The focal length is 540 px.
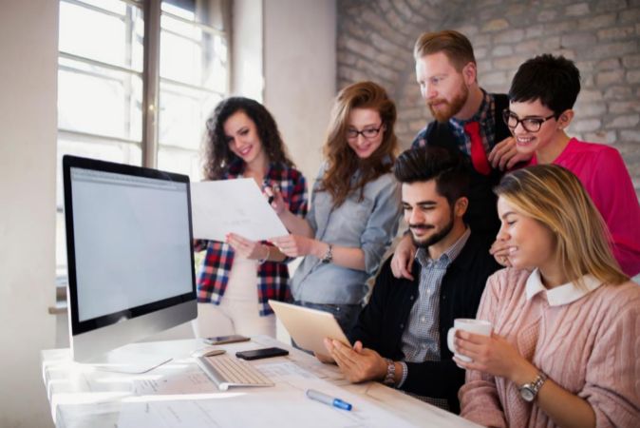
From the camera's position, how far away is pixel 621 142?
11.1 feet

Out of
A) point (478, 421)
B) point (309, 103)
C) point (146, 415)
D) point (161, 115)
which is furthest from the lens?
point (309, 103)

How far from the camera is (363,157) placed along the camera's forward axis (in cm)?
199

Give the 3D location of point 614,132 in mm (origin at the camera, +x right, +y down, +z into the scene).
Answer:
(1861, -512, 3385)

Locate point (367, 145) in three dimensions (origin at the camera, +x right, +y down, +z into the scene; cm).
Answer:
(17, -25, 198)

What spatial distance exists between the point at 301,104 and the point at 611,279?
106 inches

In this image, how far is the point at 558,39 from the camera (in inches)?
141

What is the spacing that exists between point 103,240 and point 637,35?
3.48 m

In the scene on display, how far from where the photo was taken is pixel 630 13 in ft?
11.0

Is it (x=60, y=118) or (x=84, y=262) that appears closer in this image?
(x=84, y=262)

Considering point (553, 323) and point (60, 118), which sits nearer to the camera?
point (553, 323)

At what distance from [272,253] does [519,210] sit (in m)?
1.07

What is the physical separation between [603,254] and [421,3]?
9.83 feet

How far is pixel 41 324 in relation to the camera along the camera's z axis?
7.30 feet

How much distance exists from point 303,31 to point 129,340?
2.82 meters

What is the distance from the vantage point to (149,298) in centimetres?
129

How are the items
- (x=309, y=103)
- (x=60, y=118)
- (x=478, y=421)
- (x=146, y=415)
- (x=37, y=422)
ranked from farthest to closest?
(x=309, y=103)
(x=60, y=118)
(x=37, y=422)
(x=478, y=421)
(x=146, y=415)

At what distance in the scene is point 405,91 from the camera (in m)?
4.16

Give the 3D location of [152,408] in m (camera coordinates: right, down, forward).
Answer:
(-0.31, 0.36, 0.98)

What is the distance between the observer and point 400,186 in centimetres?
195

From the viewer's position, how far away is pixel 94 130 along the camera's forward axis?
2754mm

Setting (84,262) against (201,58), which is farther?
(201,58)

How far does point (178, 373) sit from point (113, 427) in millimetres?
340
